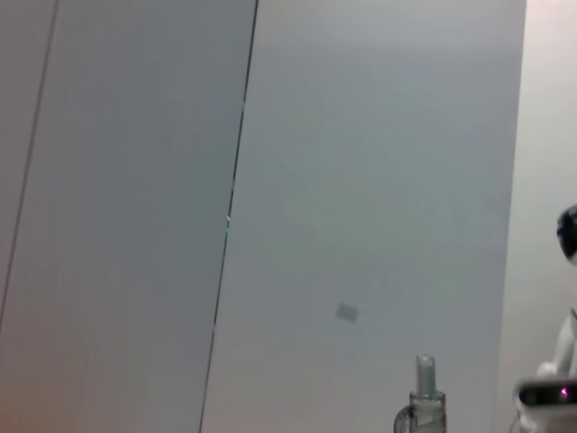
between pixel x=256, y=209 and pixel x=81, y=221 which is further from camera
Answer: pixel x=256, y=209
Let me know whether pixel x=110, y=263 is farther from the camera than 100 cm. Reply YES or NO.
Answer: NO
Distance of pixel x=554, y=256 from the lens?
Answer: 240.9 cm
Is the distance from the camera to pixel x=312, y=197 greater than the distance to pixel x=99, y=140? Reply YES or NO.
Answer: YES
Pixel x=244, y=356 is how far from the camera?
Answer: 86.0 cm
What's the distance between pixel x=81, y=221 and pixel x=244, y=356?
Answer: 37.1 cm
